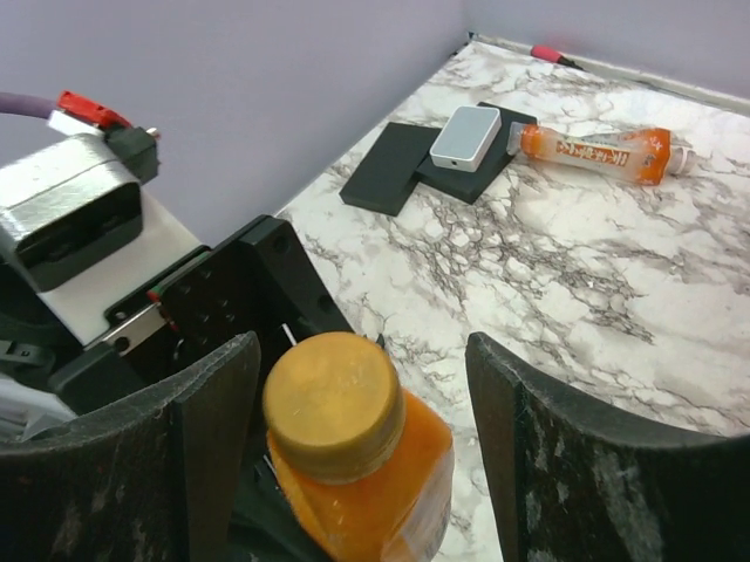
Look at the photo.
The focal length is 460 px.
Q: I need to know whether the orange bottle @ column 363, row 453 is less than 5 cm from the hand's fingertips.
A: yes
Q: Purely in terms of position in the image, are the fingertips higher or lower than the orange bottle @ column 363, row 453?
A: higher
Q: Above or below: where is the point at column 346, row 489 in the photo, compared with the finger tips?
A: below
